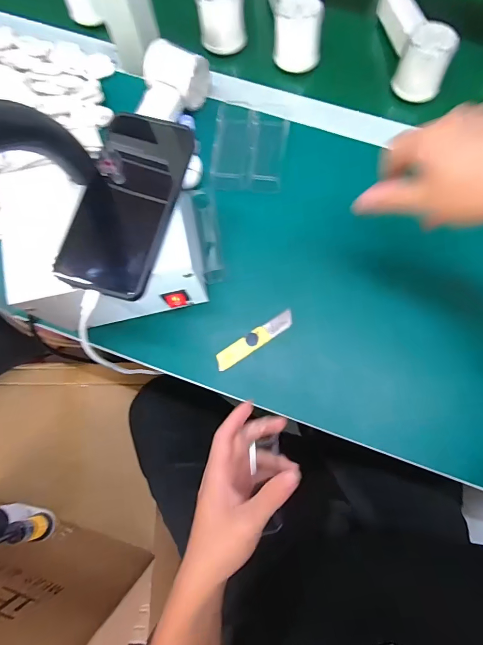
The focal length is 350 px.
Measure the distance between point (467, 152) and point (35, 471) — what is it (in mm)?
811

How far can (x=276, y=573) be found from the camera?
1.365 ft

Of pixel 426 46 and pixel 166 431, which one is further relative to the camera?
pixel 166 431

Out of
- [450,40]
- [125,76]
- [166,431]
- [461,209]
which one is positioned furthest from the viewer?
[166,431]

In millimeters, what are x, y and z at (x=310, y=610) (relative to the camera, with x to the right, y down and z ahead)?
(81, 339, 393)

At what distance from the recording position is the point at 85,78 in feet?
1.584

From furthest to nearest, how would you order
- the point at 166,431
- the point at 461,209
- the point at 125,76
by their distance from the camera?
1. the point at 166,431
2. the point at 125,76
3. the point at 461,209

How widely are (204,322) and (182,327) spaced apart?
2.5 centimetres

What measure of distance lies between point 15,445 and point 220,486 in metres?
0.557

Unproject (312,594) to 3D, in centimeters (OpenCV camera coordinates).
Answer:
(8.6, 32.6, 40.1)

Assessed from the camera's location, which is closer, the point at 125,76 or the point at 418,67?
the point at 418,67

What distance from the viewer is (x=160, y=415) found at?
577 millimetres

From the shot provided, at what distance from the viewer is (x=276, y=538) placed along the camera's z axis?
0.434m

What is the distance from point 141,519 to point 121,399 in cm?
24.7

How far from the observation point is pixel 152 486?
0.560 m

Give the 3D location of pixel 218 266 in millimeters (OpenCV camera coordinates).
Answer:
(-26, -63, 406)

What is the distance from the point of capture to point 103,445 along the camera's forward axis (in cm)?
71.4

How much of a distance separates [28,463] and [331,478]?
57.3 centimetres

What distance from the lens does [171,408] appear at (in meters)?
0.575

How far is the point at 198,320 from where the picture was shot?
0.400m

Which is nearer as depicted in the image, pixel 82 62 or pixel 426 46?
pixel 426 46

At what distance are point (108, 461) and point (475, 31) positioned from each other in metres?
0.962

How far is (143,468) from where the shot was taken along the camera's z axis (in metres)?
0.570
